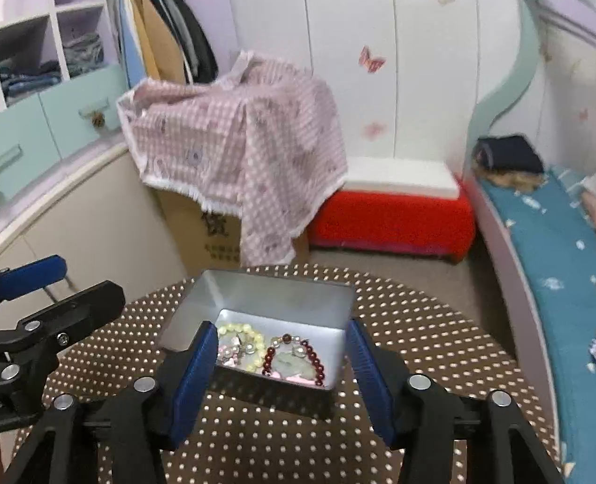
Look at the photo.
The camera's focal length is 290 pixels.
Between the round brown polka-dot table at (294, 472) and the pale pendant at (296, 359), the one that comes first in depth is the round brown polka-dot table.
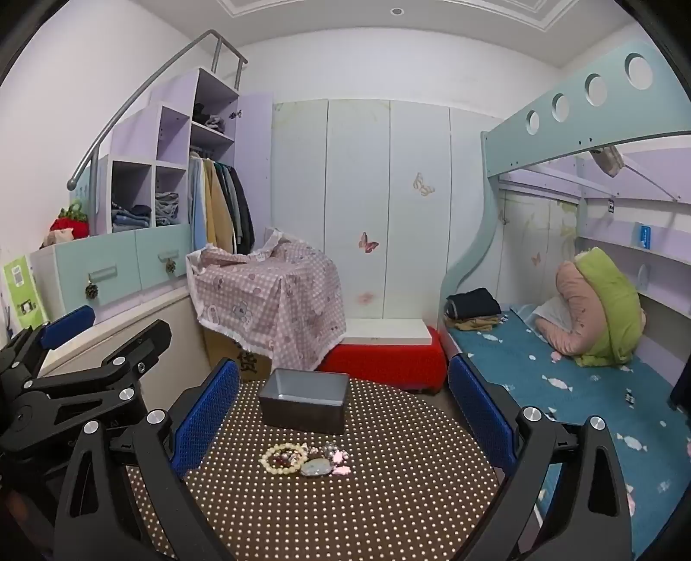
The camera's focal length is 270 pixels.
Between the jewelry at (304, 460) and point (250, 225), the one that comes first in depth is the jewelry at (304, 460).
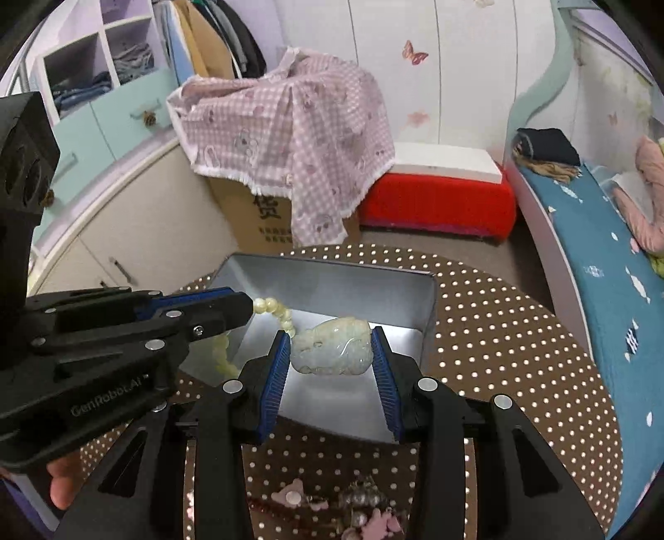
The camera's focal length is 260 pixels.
Between point (141, 237) and the red stool at (436, 200), the one that comes first in depth is point (141, 237).
